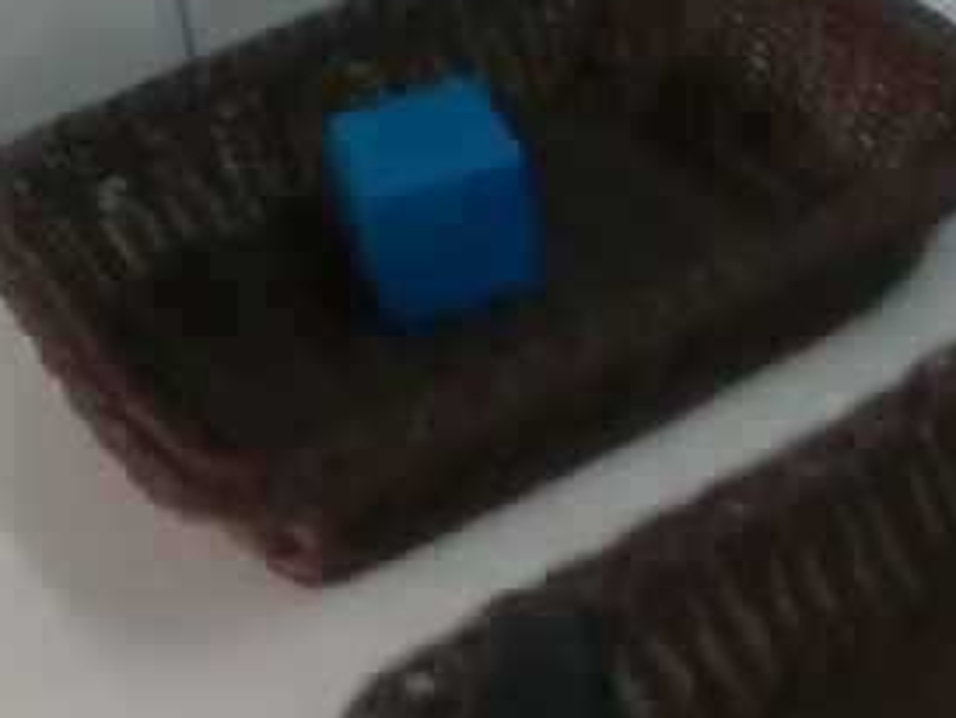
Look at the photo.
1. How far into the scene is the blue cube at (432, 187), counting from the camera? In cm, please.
62.5
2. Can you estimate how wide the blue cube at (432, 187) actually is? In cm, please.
5.4
